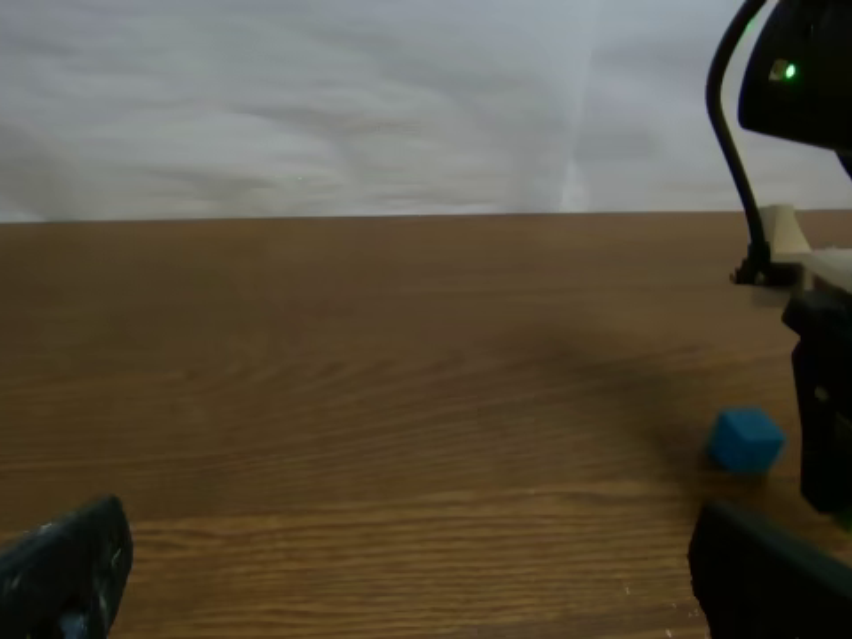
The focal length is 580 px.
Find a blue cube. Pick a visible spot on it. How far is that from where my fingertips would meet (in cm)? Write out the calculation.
Where the fingertips would meet: at (409, 533), depth ≈ 9.6 cm
Blue cube: at (746, 444), depth ≈ 31.5 cm
Ahead = object depth − fingertip depth = 31.5 − 9.6 = 21.9 cm
Right of the fingertips ≈ 18.6 cm
Down from the fingertips ≈ 3.3 cm
Straight-line distance = √(ahead² + right² + down²) = √(21.9² + 18.6² + 3.3²) = 28.9 cm
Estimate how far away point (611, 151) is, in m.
0.621
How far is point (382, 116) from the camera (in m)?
0.575
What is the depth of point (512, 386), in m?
0.385
